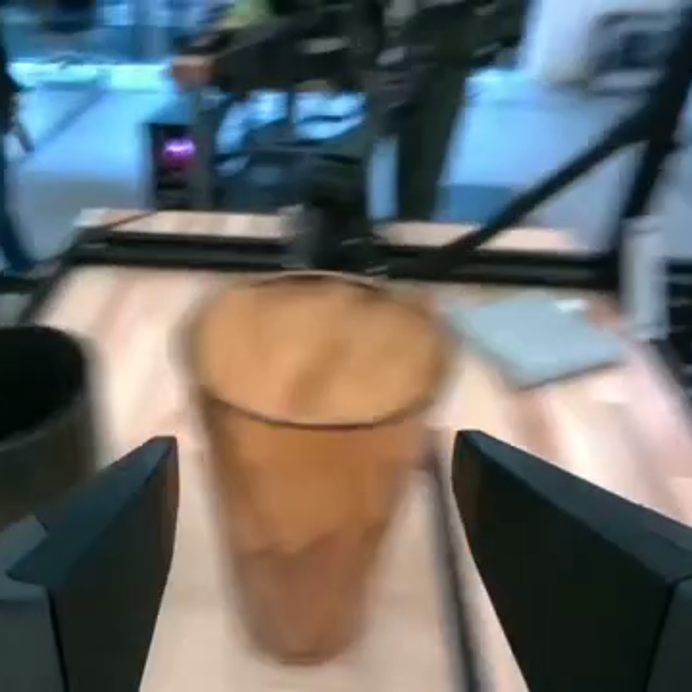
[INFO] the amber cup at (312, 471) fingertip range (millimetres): 116
